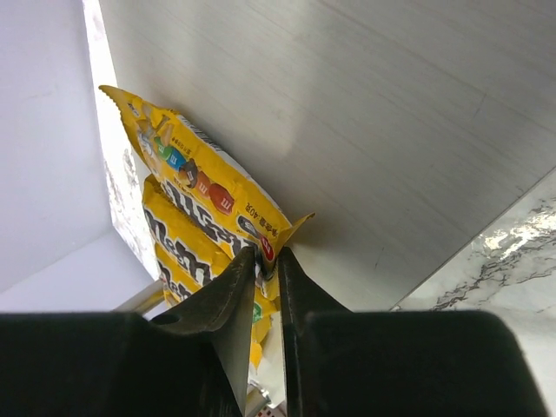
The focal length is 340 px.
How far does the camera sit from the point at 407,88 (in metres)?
0.082

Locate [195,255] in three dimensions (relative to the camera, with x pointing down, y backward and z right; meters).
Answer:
(0.026, -0.196, -0.049)

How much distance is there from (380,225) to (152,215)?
0.146 meters

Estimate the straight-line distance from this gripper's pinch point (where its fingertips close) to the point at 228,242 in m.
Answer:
0.022

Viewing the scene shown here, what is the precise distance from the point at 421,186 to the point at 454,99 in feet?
0.083

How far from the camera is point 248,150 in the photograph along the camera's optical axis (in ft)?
0.465

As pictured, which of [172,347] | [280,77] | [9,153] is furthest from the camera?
[9,153]

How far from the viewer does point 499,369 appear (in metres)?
0.030

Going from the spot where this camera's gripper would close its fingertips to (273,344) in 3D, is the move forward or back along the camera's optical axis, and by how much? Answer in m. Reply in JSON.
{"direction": "forward", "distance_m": 0.099}

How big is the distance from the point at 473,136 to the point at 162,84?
139 millimetres

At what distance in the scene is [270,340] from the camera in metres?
0.247

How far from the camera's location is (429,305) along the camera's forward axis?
0.209 metres

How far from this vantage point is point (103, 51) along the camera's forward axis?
0.354 meters

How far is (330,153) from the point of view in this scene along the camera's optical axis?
111 mm

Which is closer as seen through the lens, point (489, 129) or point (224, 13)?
point (489, 129)

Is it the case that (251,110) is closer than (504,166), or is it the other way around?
(504,166)

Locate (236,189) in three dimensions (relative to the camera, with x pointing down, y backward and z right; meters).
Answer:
(-0.008, -0.136, -0.017)

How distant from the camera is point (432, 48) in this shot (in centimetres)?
7.4

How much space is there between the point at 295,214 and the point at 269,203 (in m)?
0.014

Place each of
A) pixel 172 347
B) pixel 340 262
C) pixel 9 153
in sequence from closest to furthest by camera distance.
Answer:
pixel 172 347, pixel 340 262, pixel 9 153

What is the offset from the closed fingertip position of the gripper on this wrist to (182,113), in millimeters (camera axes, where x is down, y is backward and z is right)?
(-66, -12, -40)

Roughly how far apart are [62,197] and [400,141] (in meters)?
0.669

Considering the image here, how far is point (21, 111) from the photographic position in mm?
403

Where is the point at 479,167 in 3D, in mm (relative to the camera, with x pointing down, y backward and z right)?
(-10, -80, 47)

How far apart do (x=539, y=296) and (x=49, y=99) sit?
0.513m

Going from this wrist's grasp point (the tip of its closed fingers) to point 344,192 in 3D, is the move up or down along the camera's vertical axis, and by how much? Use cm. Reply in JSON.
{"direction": "up", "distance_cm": 2.6}

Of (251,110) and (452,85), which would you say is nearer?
(452,85)
